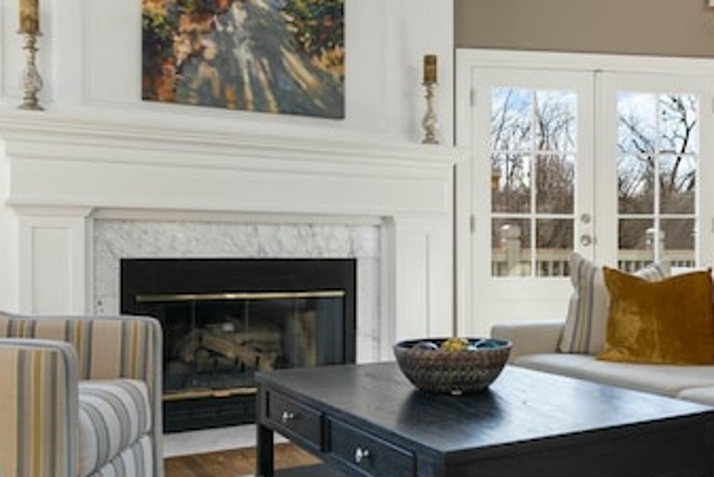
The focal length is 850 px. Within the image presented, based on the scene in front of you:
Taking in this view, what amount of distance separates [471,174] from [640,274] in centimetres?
181

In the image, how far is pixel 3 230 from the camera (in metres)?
3.81

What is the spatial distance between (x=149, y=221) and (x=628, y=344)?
2.24 m

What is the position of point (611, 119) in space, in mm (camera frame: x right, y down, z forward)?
(1583, -741, 5167)

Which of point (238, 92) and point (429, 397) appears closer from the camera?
point (429, 397)

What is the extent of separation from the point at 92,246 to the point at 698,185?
11.9 ft

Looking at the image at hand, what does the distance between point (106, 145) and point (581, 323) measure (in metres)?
2.19

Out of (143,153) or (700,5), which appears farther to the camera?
(700,5)

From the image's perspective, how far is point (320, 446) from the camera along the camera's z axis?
2.23 m

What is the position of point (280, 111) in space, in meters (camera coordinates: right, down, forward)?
(-0.37, -0.64, 4.37)

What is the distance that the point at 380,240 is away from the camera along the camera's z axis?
15.2 feet

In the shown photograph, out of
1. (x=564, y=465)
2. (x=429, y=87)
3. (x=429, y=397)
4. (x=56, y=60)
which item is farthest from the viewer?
(x=429, y=87)

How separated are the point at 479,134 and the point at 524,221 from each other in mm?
596

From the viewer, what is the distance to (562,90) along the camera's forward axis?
5131 mm

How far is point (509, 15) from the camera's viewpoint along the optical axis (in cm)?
504

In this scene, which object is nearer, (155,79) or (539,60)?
(155,79)

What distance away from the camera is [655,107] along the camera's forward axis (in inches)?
206

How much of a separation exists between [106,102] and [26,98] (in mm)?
356

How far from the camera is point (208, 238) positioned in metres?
4.23

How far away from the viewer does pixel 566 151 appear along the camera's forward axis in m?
5.16

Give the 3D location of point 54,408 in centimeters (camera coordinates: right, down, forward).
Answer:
(-63, 35, 189)

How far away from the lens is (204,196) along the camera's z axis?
4.10 metres

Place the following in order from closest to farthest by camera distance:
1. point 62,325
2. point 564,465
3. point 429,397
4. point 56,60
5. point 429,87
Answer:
point 564,465 < point 429,397 < point 62,325 < point 56,60 < point 429,87
